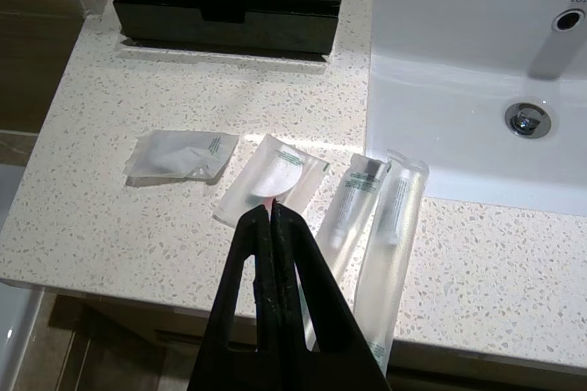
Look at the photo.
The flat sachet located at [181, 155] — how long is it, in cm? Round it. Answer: 9 cm
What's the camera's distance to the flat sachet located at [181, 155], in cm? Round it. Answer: 38 cm
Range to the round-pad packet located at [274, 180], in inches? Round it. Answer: 15 in
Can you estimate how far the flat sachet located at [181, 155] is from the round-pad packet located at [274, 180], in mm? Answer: 86 mm
